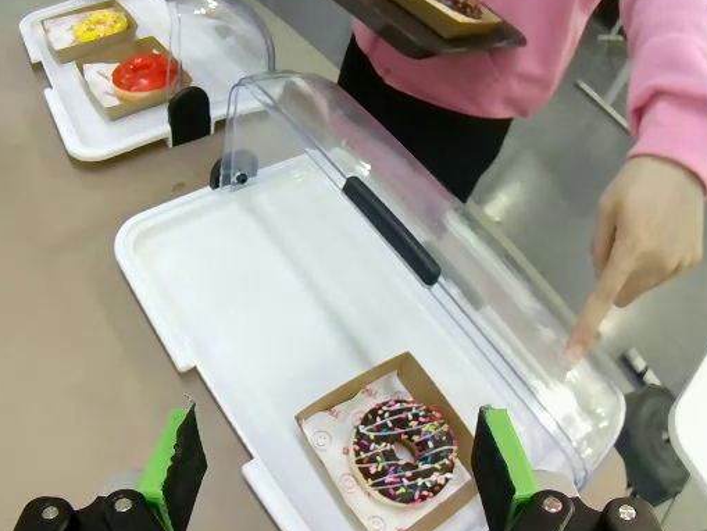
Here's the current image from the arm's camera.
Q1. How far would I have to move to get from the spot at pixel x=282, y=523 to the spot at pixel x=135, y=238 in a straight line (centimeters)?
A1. 31.1 cm.

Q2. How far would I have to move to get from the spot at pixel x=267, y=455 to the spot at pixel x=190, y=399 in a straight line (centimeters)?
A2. 8.8 cm.

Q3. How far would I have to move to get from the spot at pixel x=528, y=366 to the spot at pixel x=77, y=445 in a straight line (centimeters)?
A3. 37.3 cm.

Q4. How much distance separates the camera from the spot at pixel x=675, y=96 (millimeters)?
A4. 316 mm.

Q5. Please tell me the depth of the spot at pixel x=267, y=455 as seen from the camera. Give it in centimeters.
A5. 40.2 cm.

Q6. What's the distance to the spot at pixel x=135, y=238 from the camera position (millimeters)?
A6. 480 mm.

